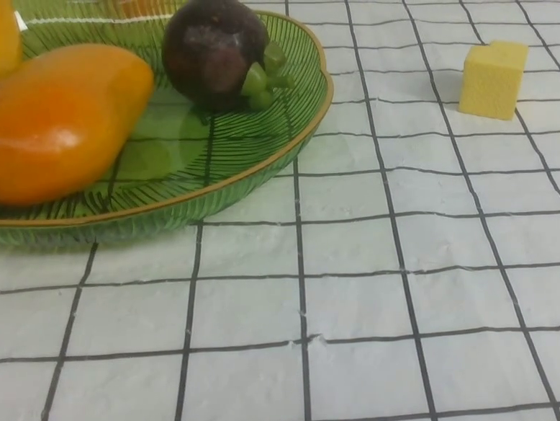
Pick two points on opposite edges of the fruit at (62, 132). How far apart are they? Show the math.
Physical span ≈ 6.5 cm
Edge pixels: (17, 70), (96, 179)
Span in pixels = sqrt((96 - 17)^2 + (179 - 70)^2) = 135 px
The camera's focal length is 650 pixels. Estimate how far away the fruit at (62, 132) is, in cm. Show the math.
Depth = focal length * physical span / span in pixels = 650 * 6.5 / 135 = 31.3 cm
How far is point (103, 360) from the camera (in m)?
0.259
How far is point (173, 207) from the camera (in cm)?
27.6
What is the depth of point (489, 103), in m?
0.406
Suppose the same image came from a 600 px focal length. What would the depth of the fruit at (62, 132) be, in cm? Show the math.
Depth = focal length * physical span / span in pixels = 600 * 6.5 / 135 = 28.9 cm
